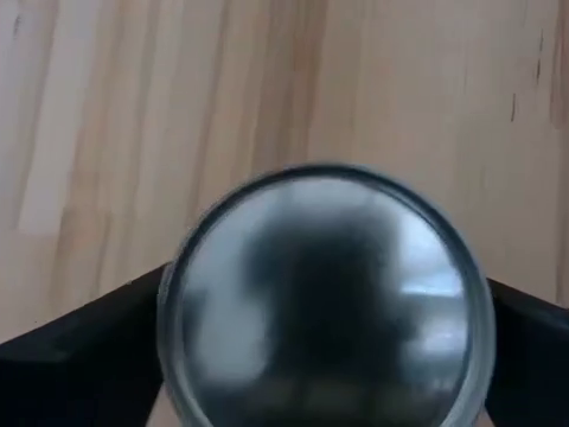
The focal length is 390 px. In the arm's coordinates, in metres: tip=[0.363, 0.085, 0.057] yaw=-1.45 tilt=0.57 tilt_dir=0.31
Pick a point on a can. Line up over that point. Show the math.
Can: at (326, 295)
Going straight down, the gripper lands at: (321, 284)
Offset right in the picture ≈ 0.003 m
Offset up in the picture ≈ -0.003 m
Picture right, in the arm's axes = (cos(yaw), sin(yaw)) = (cos(-1.45), sin(-1.45)) = (0.121, -0.993)
Picture up, in the arm's axes = (-sin(yaw), cos(yaw)) = (0.993, 0.121)
Move = offset right × picture right + offset up × picture up = 0.003 × (0.121, -0.993) + (-0.003) × (0.993, 0.121) = (-0.003, -0.003) m
Goal = tip + move = (0.363, 0.085) + (-0.003, -0.003) = (0.360, 0.082) m
Distance to move = √((-0.003)² + (-0.003)²) = 0.004 m
Already lined up (within 0.02 m)? 0.004 < 0.02, so yes
